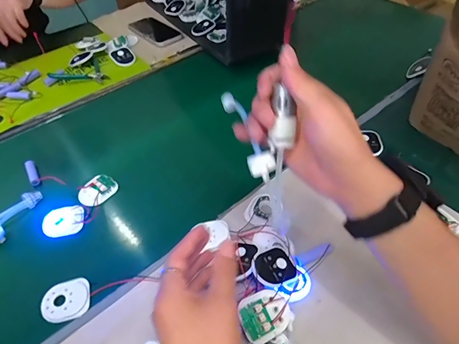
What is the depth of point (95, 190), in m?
0.534
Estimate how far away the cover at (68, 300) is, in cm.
42.1
